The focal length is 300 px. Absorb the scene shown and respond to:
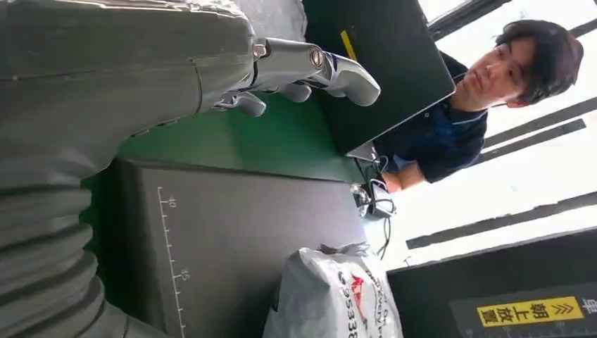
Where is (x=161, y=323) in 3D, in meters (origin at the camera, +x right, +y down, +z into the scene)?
(-0.080, 0.086, 0.168)

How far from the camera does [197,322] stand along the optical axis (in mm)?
184

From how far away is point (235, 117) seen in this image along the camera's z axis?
34.5 cm

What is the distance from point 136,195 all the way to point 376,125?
0.413m

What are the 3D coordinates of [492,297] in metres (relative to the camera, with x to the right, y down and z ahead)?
(0.205, 0.138, 0.323)

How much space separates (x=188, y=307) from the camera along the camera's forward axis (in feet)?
0.601

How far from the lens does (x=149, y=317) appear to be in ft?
0.552

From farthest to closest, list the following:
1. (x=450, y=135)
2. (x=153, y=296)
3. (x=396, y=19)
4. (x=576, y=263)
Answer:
(x=450, y=135)
(x=396, y=19)
(x=576, y=263)
(x=153, y=296)

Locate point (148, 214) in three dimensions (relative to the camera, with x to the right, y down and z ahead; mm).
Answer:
(-96, 27, 186)

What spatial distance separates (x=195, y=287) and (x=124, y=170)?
0.087 meters

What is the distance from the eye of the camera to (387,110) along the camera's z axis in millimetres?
499

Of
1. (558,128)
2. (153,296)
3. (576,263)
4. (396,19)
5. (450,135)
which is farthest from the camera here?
(558,128)

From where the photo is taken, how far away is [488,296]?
0.325 m

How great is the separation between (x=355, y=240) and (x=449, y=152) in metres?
0.597

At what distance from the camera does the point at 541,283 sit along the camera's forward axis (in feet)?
0.995

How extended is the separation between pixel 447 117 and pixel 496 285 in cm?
60.5

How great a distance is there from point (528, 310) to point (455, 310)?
0.227 feet

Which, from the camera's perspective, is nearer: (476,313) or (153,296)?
(153,296)

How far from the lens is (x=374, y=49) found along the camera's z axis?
0.497m

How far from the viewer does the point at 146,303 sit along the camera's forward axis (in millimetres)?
170

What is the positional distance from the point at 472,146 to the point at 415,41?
0.521m

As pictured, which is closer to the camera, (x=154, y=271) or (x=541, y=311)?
(x=154, y=271)

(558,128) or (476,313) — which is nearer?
(476,313)
